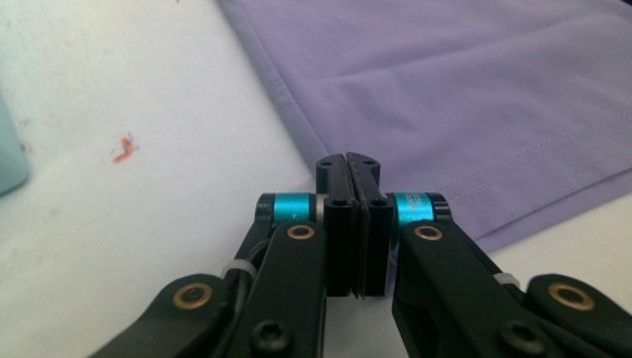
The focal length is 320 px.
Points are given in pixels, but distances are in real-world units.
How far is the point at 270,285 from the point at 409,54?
0.442 ft

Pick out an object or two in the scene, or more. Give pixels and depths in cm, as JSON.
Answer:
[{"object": "shorts", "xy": [462, 90], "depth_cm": 14.3}]

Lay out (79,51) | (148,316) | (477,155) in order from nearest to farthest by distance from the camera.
(148,316) < (477,155) < (79,51)

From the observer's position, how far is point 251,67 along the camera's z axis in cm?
14.6

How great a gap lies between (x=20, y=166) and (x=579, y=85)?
22.8 centimetres

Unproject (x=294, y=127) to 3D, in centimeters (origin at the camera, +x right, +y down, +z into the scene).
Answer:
(-0.9, -2.1, 13.1)

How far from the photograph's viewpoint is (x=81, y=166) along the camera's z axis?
0.119 meters

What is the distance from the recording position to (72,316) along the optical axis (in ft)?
0.311

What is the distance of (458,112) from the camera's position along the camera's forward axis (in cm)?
13.7

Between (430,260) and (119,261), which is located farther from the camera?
(119,261)

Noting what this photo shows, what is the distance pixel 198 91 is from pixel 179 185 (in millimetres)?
45

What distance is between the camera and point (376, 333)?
96mm

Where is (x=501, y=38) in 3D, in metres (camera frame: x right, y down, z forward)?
(0.093, -0.071, 0.162)

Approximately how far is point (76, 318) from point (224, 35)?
0.130 metres

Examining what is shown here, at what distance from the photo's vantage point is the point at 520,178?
0.403 feet

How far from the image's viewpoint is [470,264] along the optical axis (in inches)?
2.43

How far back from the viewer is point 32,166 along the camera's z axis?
118mm

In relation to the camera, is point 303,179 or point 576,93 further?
point 576,93
